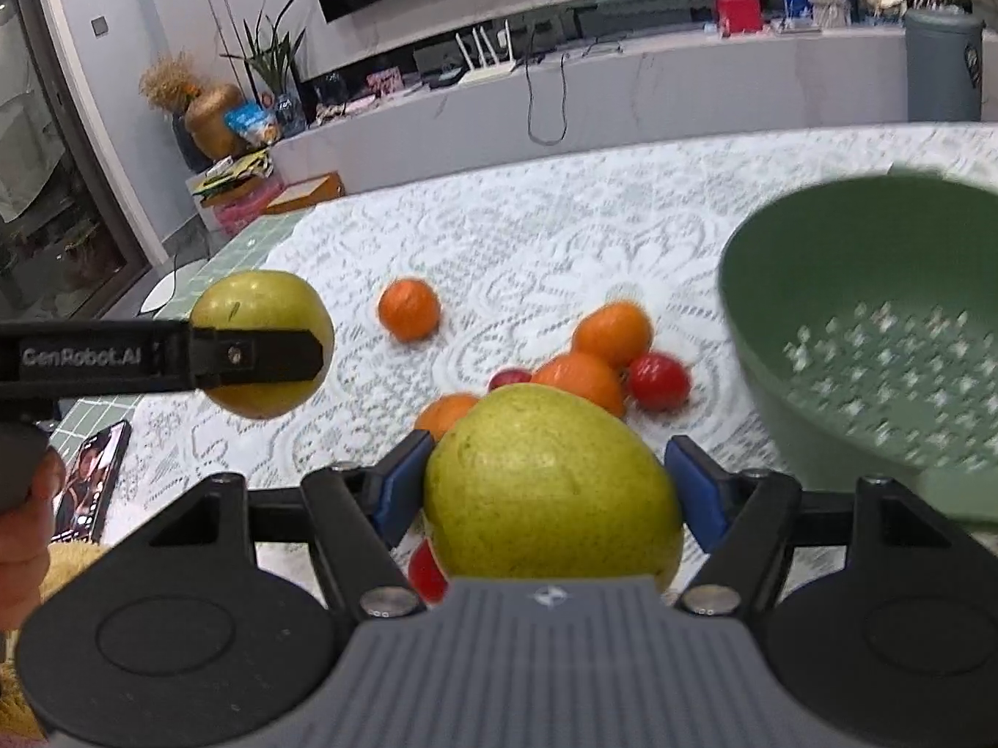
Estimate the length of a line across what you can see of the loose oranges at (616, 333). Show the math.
True span ≈ 3.7 cm
Opposite edges: (584, 318), (649, 349)
Span in pixels = √((649 - 584)² + (349 - 318)²) = 72 px
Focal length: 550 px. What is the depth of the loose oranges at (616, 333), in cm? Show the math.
Distance from the camera = focal length · true span / span in pixels = 550 · 3.7 / 72 = 28.3 cm
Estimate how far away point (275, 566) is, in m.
0.242
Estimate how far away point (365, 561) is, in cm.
6.4
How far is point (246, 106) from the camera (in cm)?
204.4
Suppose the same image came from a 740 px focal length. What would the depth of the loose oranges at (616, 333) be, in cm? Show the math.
Distance from the camera = focal length · true span / span in pixels = 740 · 3.7 / 72 = 38.0 cm
